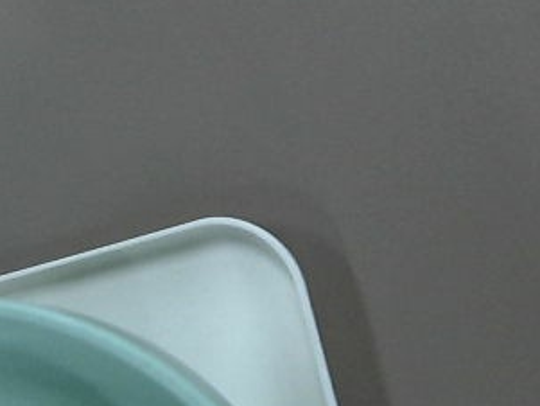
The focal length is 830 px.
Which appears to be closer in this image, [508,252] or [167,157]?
[508,252]

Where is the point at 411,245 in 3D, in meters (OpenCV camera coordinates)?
(0.053, 0.016, 0.310)

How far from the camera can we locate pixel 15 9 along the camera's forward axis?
1.177 feet

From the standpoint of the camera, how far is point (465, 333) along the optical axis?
304mm

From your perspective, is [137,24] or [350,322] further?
[137,24]

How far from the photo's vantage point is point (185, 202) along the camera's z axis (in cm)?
33.7

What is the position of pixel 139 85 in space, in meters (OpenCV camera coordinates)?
(-0.054, -0.048, 0.342)

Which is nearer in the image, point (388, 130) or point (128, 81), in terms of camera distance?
point (388, 130)

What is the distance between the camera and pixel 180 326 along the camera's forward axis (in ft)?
1.106

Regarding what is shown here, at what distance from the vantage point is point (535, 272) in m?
0.297

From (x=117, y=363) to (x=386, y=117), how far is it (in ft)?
0.497

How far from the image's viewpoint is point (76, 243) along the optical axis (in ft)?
1.157

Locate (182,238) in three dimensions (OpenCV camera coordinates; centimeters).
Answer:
(-3.5, 1.4, 32.9)

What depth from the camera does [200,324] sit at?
334 mm

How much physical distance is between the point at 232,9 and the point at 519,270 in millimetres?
148

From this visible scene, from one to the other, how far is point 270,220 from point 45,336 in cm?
14.1

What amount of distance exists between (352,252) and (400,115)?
0.054 meters

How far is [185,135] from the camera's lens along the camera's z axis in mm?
336

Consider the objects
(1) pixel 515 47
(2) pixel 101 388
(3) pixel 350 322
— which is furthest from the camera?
(3) pixel 350 322

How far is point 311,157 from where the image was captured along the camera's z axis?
1.050ft

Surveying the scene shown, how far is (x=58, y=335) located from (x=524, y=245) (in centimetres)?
17.3

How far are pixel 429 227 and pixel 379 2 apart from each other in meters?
0.086

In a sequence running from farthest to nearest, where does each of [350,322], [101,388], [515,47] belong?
[350,322]
[515,47]
[101,388]
